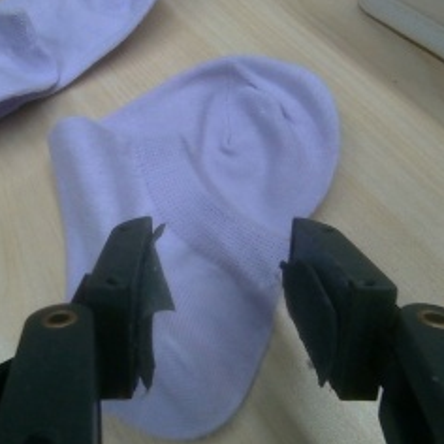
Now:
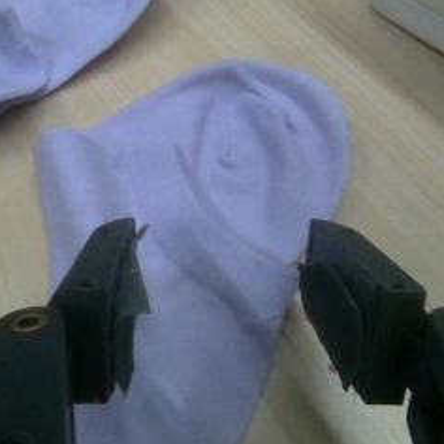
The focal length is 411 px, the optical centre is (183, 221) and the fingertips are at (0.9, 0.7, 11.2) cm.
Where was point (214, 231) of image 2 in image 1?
[217, 209]
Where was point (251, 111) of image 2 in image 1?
[249, 103]
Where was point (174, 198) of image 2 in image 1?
[180, 181]
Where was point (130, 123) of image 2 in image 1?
[137, 115]
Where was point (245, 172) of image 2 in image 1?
[245, 157]
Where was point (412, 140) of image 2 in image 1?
[399, 126]
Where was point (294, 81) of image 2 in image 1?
[288, 74]
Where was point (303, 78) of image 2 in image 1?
[297, 70]
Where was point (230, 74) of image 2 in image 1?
[229, 69]
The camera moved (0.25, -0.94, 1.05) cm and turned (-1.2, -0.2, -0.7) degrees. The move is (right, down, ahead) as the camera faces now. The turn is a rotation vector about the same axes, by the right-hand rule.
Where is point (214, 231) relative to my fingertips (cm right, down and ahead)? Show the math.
In image 1: (217, 209)
Lens distortion: small
With the camera's turn undone = (217, 209) rotated by (1.2, 0.2, 0.7) degrees = (219, 201)
Parallax in y = 201 - 231 = -30 px
Pixels from centre = 201 - 221 = -20 px
Depth = (focal length × move down - pixels from centre × move ahead) / parallax = (411 × (-0.94) - (-20) × 1.05) / (-30) = (-386.34 - (-21)) / (-30) = -365.34 / (-30) = 12.2 cm
Right of the camera = (x - centre x) × depth / focal length = (214 - 183) × 12.2 / 411 = 0.9 cm
Down from the camera = (y - centre y) × depth / focal length = (231 - 221) × 12.2 / 411 = 0.3 cm
From the fingertips = (right, down, depth) - fingertips = (0.9, 0.3, 12.2) - (0.9, 0.7, 11.2) = (0.0, -0.4, 1.0) cm
Is that point where the fingertips would close? maybe
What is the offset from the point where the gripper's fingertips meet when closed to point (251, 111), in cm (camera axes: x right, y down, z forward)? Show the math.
In image 1: (249, 103)
Lens distortion: small
With the camera's turn undone = (249, 103) rotated by (1.2, 0.2, 0.7) degrees = (252, 94)
Parallax in y = 94 - 111 = -17 px
Pixels from centre = 94 - 221 = -127 px
Depth = (focal length × move down - pixels from centre × move ahead) / parallax = (411 × (-0.94) - (-127) × 1.05) / (-17) = (-386.34 - (-133.35)) / (-17) = -252.99 / (-17) = 14.9 cm
Right of the camera = (x - centre x) × depth / focal length = (251 - 183) × 14.9 / 411 = 2.5 cm
Down from the camera = (y - centre y) × depth / focal length = (111 - 221) × 14.9 / 411 = -4.0 cm
From the fingertips = (right, down, depth) - fingertips = (2.5, -4.0, 14.9) - (0.9, 0.7, 11.2) = (1.6, -4.7, 3.7) cm
Is that point where the fingertips would close? no
